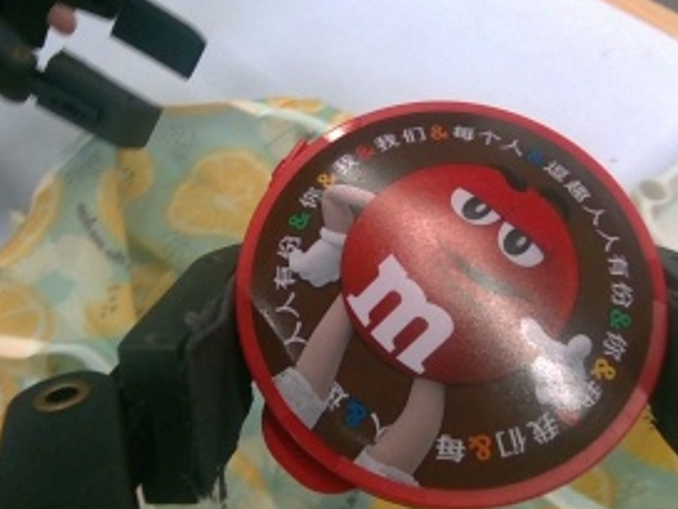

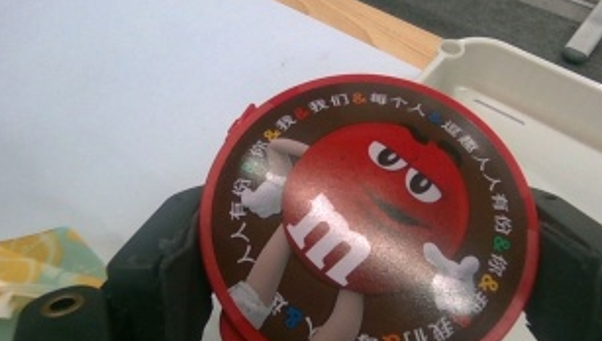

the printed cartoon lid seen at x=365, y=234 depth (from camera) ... 7.9 centimeters
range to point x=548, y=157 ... 24.7 centimeters
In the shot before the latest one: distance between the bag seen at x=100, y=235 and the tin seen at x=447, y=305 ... 18.5 centimeters
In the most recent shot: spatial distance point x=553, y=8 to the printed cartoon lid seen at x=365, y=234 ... 163.3 centimeters
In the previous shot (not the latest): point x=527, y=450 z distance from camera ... 7.1 centimeters
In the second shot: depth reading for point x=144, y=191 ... 25.8 centimeters
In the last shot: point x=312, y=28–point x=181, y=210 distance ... 27.6 centimeters
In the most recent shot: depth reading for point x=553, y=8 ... 137.9 centimeters
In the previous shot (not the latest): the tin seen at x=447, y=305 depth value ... 7.7 centimeters
